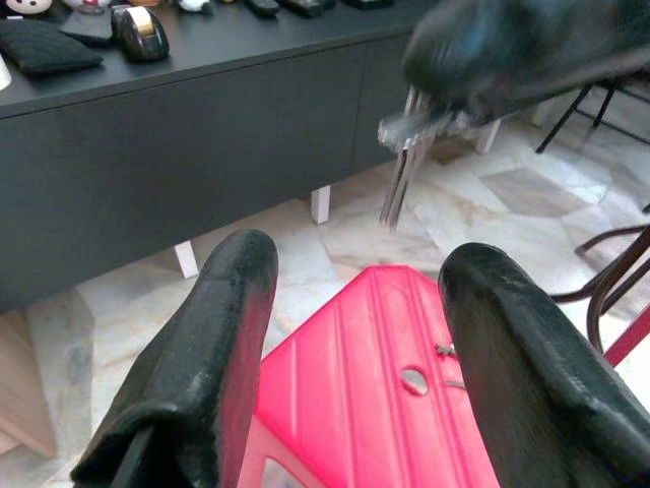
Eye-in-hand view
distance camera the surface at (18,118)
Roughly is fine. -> About 0.54 meters
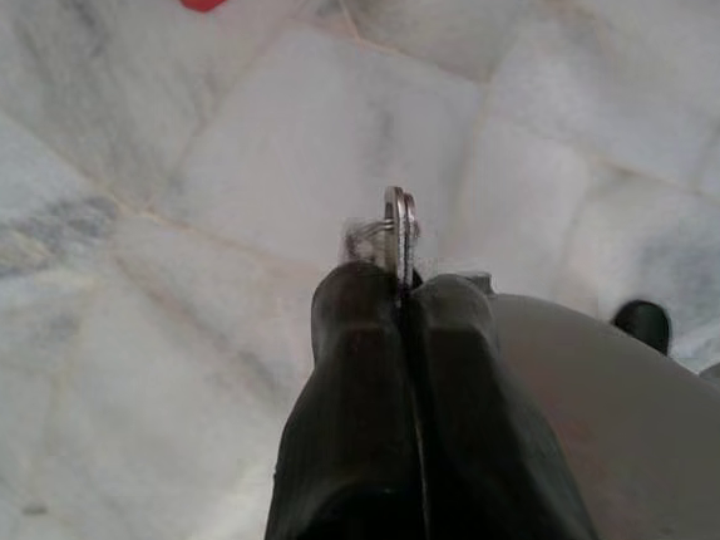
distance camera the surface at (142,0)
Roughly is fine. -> About 0.64 meters
